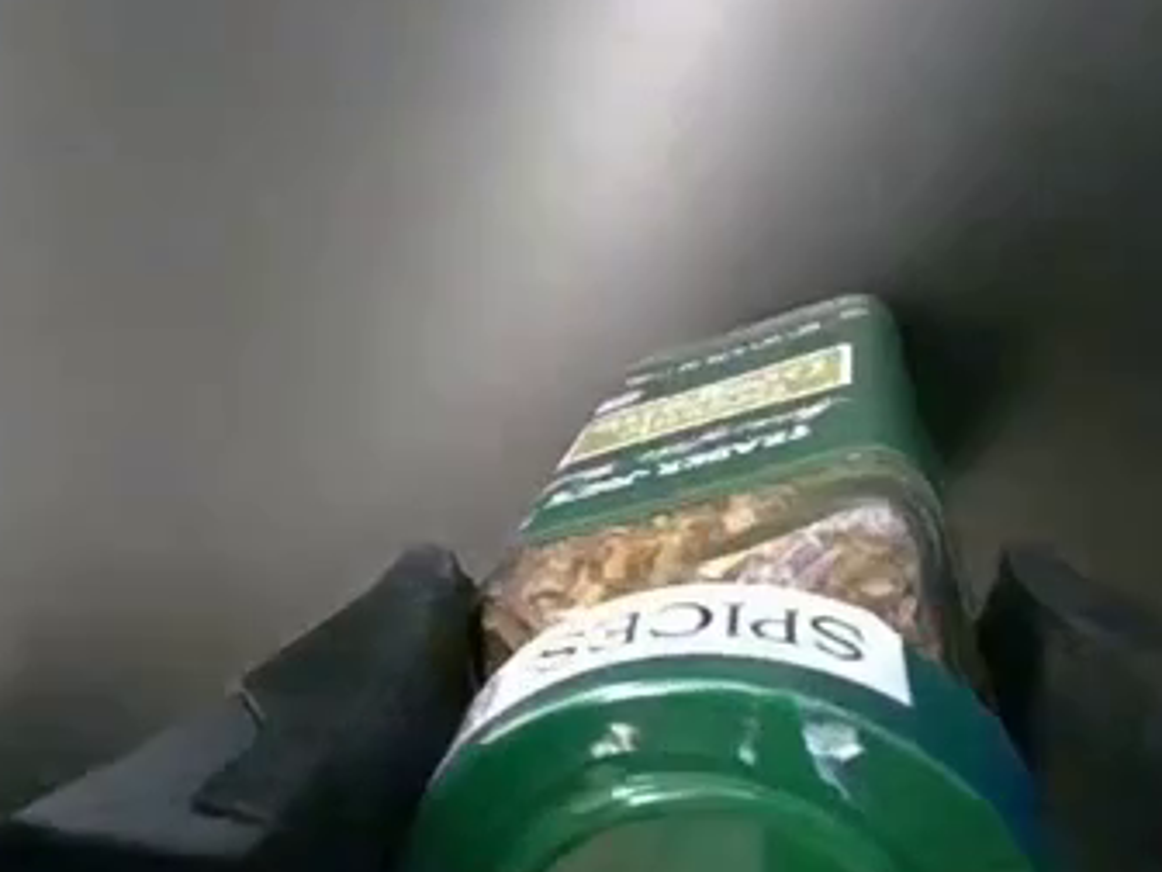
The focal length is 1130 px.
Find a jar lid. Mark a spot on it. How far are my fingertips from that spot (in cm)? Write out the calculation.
Where the fingertips would meet: pixel (726, 608), depth ≈ 11.0 cm
Jar lid: pixel (724, 835), depth ≈ 7.4 cm
Forward = object depth - fingertip depth = 7.4 - 11.0 = -3.6 cm
Right of the fingertips ≈ -0.3 cm
Down from the fingertips ≈ 0.9 cm
Straight-line distance = √(forward² + right² + down²) = √((-3.6)² + (-0.3)² + 0.9²) = 3.7 cm
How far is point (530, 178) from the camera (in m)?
0.199
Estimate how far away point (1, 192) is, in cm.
23.6
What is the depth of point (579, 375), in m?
0.206
